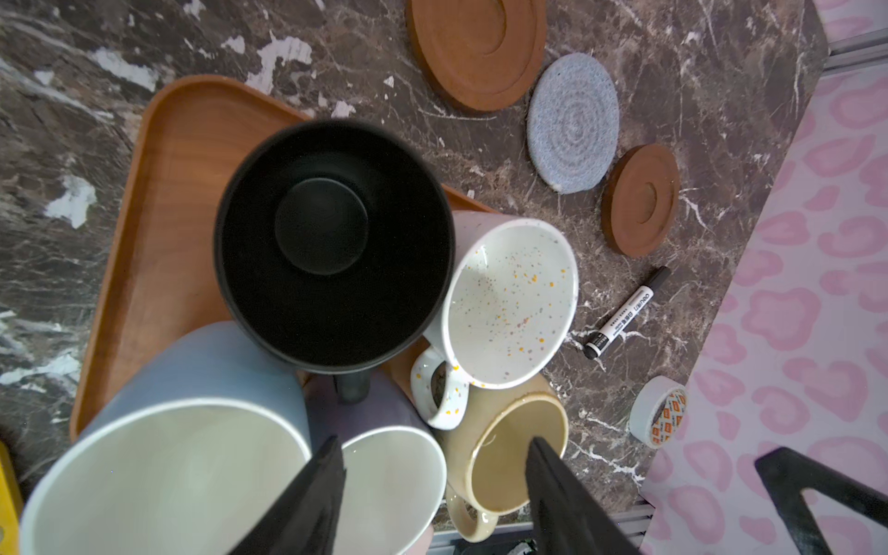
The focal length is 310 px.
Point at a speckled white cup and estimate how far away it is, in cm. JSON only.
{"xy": [504, 318], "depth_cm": 22.3}
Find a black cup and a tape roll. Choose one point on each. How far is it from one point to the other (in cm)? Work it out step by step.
Black cup: pixel (334, 237), depth: about 20.4 cm
Tape roll: pixel (661, 401), depth: about 41.1 cm
Difference across the image: about 40.9 cm
Depth difference = 41.1 - 20.4 = 20.7 cm
Total distance = sqrt(difference across the image^2 + depth difference^2) = sqrt(40.9^2 + 20.7^2) = 45.8 cm
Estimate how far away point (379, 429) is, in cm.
15.8
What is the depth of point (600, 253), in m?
0.332
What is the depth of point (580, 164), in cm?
28.3
